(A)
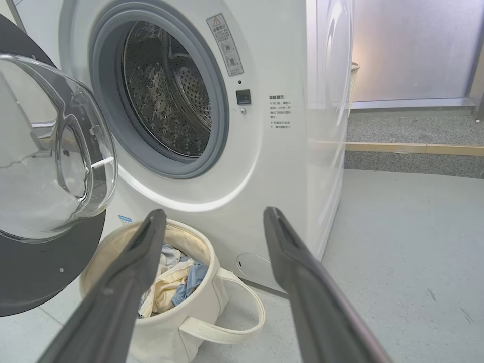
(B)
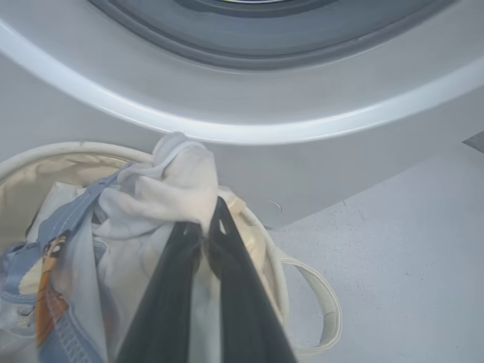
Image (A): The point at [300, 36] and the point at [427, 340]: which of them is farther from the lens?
the point at [427, 340]

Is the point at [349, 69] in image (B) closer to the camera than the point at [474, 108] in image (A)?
yes

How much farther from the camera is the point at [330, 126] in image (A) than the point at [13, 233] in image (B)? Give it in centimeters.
27 centimeters

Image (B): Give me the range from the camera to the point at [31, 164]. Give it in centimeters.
around 22 centimeters

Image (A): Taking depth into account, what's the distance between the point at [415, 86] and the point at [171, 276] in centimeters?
around 125 centimeters

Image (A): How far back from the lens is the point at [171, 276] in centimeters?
around 47 centimeters

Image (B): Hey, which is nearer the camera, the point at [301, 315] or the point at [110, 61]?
the point at [110, 61]

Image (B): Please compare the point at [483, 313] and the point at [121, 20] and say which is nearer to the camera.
the point at [121, 20]

